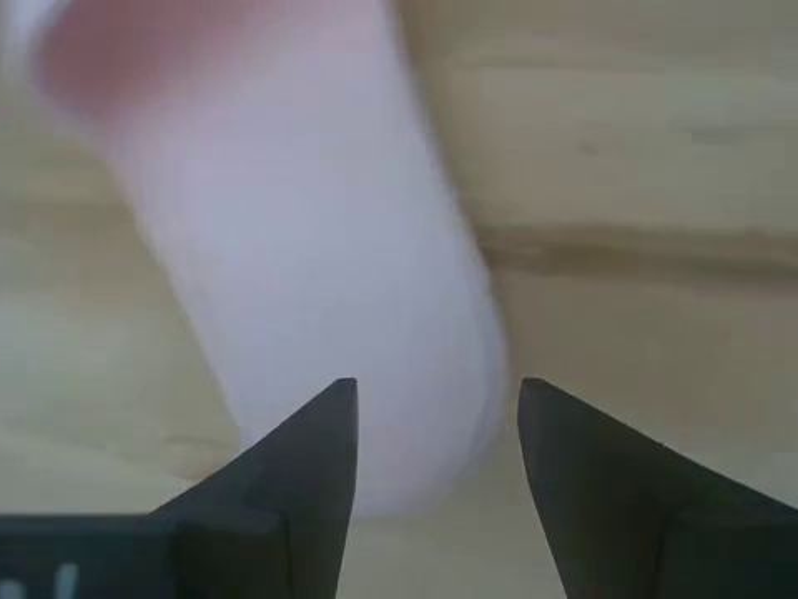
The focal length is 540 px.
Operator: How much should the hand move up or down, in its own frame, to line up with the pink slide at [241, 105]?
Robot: up 55 millimetres
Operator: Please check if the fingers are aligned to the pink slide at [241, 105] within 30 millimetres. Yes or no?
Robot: no
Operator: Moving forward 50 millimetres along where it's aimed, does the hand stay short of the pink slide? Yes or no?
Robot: yes
